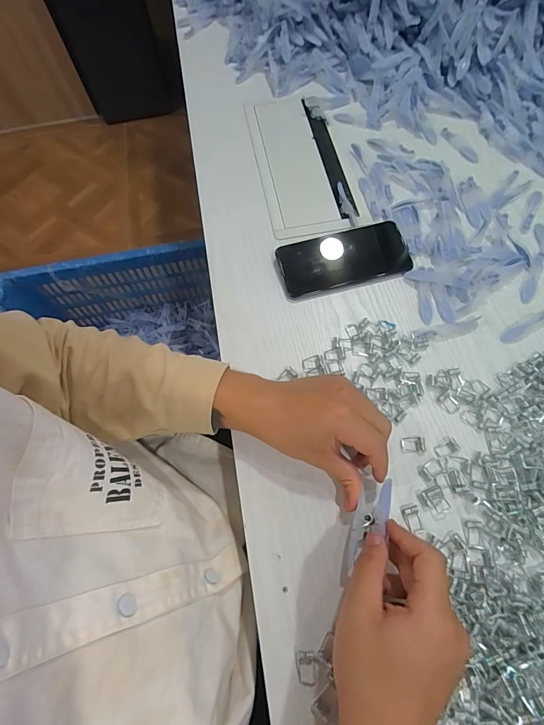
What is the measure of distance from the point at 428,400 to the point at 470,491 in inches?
3.74

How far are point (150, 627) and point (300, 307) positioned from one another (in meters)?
0.345

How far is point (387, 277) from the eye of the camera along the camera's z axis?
0.472 metres

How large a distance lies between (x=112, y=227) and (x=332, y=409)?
5.165 feet

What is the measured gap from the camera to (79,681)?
0.253 meters

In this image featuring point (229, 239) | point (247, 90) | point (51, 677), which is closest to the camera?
point (51, 677)

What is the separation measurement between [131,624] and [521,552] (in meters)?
0.328

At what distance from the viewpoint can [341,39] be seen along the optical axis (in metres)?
0.650

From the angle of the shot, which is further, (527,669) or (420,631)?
(527,669)

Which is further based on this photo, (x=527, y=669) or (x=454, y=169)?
(x=454, y=169)

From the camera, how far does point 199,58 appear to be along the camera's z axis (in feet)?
2.373

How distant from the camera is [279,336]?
1.454 feet

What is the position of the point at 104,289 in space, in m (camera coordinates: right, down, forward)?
(-0.462, -0.200, 1.035)

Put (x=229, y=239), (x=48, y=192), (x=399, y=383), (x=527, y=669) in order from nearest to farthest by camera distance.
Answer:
(x=527, y=669) → (x=399, y=383) → (x=229, y=239) → (x=48, y=192)

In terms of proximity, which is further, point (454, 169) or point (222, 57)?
point (222, 57)

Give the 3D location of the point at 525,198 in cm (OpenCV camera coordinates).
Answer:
(34.5, -22.3, 51.2)

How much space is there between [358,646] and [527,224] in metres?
0.522

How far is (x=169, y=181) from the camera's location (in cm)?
157.3

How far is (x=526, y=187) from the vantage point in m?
0.521

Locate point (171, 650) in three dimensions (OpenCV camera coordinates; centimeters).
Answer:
(-7.8, 22.3, 29.0)

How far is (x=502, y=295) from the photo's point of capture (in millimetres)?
453

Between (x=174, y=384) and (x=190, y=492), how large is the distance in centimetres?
14.3

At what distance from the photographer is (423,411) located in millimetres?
396
